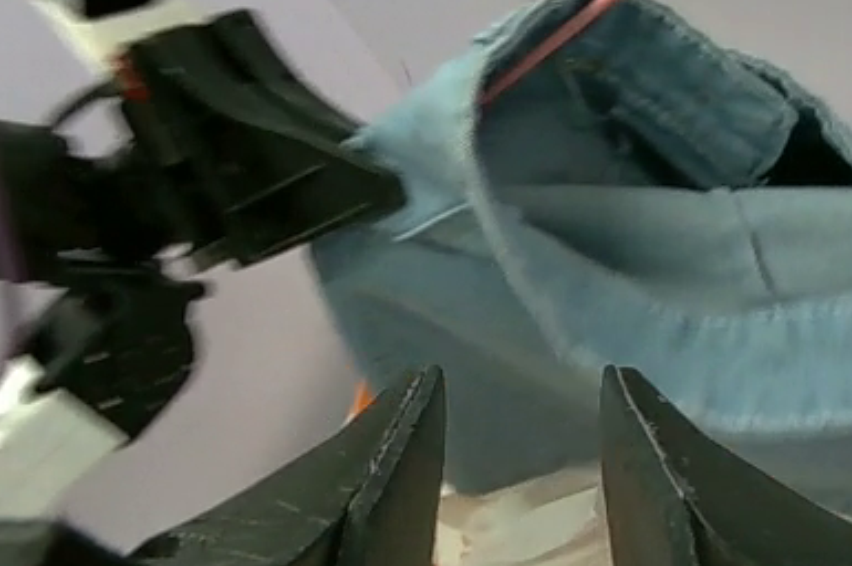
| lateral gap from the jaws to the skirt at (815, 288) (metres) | right: 0.085 |
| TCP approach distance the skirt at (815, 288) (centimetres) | 6.9 |
